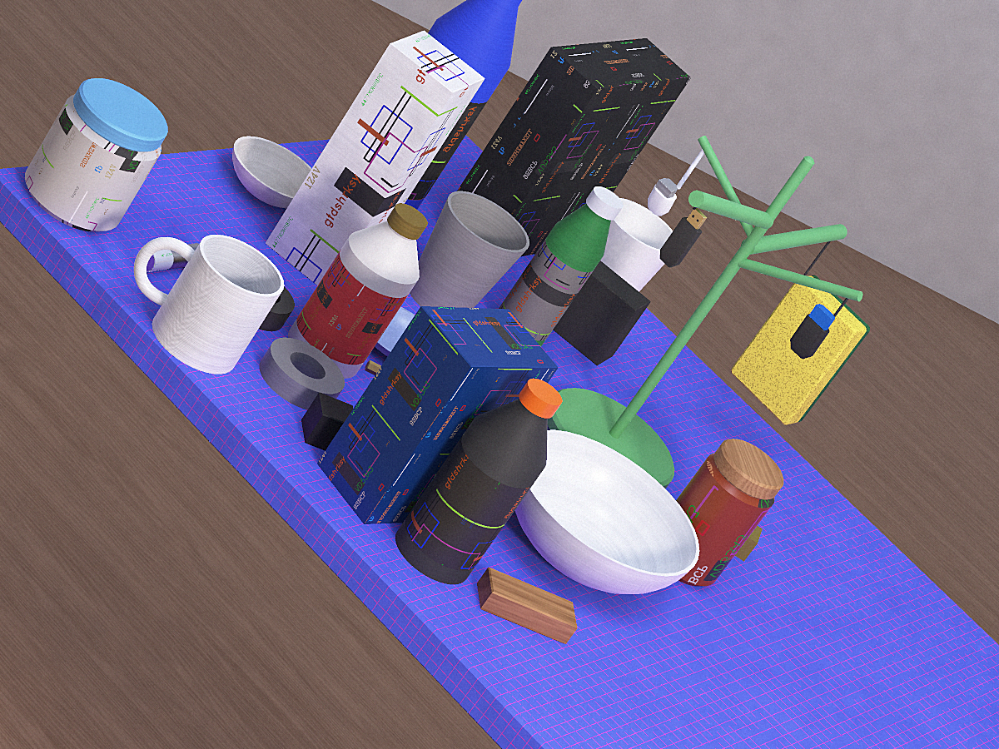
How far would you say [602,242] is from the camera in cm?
278.8

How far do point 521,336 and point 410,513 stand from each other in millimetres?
159

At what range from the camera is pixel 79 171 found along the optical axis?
254.7 cm

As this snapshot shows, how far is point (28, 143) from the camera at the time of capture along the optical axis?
459.3 centimetres

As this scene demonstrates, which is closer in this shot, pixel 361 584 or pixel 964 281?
pixel 361 584

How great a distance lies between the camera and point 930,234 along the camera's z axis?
234.47 inches

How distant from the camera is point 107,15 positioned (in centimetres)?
505.6

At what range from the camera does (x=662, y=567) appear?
260.4 centimetres

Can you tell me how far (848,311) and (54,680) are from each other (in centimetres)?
122.1

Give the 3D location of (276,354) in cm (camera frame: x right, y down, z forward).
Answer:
(-17.6, -1.5, 255.3)

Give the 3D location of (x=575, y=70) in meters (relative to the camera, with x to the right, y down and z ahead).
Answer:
(0.067, -0.268, 2.843)

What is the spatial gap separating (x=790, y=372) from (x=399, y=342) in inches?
20.29

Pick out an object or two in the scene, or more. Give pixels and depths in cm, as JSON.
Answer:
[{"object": "box", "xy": [574, 130], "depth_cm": 286.2}]

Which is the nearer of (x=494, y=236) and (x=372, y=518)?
(x=372, y=518)

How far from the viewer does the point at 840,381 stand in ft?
17.916

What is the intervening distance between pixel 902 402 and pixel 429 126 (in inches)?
117.84

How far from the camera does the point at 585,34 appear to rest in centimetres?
571.9

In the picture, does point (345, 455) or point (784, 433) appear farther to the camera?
point (784, 433)
